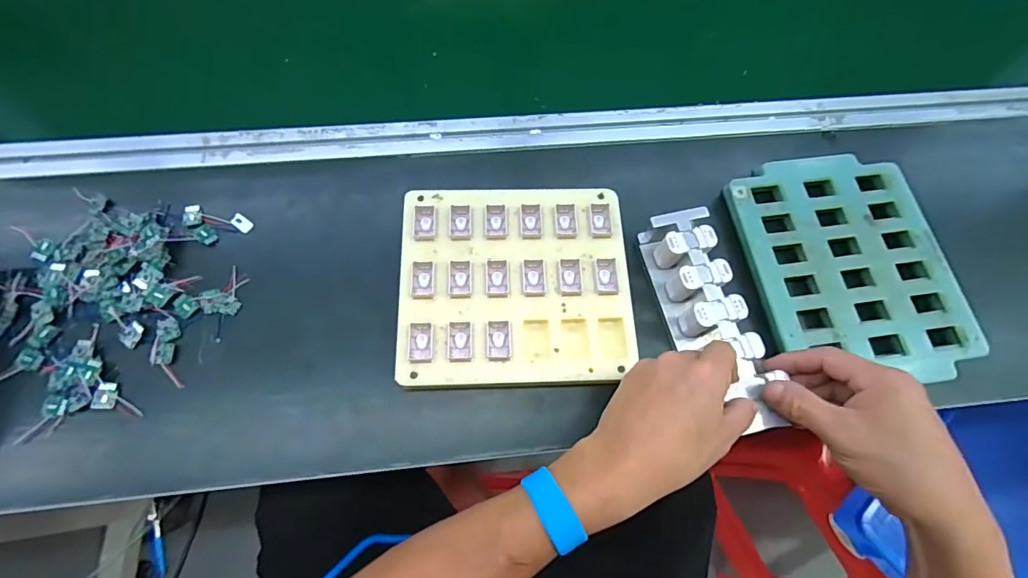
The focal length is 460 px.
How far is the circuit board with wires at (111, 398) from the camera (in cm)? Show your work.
Endpoints: (89, 405), (143, 414)
True size ≈ 4.4 cm
Apparent size = √((143 − 89)² + (414 − 405)²) = 55 px
Depth = focal length × true size ÷ apparent size = 460 × 4.4 ÷ 55 = 36.8 cm
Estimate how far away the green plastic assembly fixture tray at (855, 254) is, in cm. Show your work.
Endpoints: (810, 157), (924, 383)
True size ≈ 24.2 cm
Apparent size = √((924 − 810)² + (383 − 157)²) = 253 px
Depth = focal length × true size ÷ apparent size = 460 × 24.2 ÷ 253 = 44.0 cm
